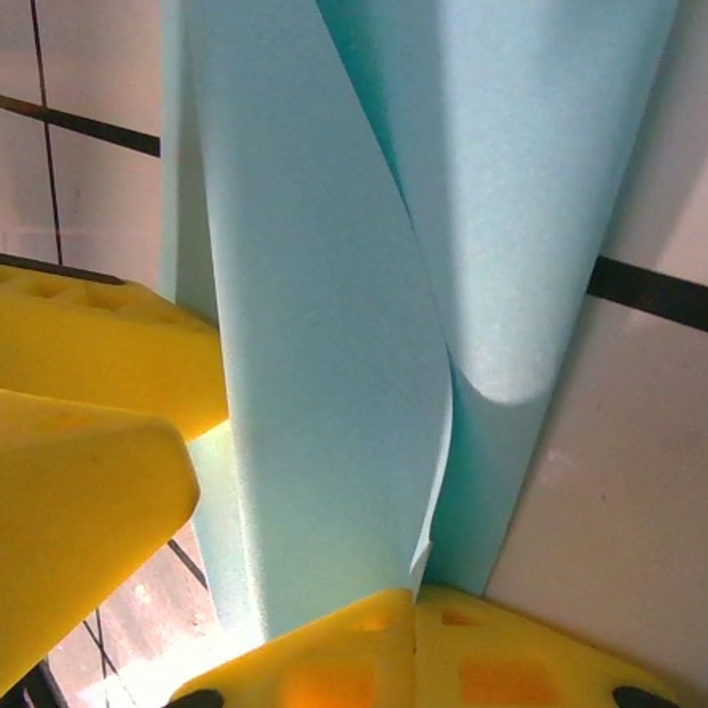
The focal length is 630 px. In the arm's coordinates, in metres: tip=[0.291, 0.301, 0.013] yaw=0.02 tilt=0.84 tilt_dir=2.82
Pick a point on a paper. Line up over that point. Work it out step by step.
Paper: pixel (321, 319)
Spot straight below the gripper: (426, 614)
Gap right in the image ≈ -0.010 m
Gap up in the image ≈ 0.044 m
Image right, in the arm's axes = (cos(yaw), sin(yaw)) = (cos(0.02), sin(0.02)) = (1.000, 0.020)
Image up, in the arm's axes = (-sin(yaw), cos(yaw)) = (-0.020, 1.000)
Move = gap right × image right + gap up × image up = -0.010 × (1.000, 0.020) + 0.044 × (-0.020, 1.000) = (-0.011, 0.044) m
Goal = tip + move = (0.291, 0.301) + (-0.011, 0.044) = (0.280, 0.345) m
Length of the move = √((-0.011)² + 0.044²) = 0.045 m
Already lined up (within 0.02 m)? 0.045 ≥ 0.02, so no
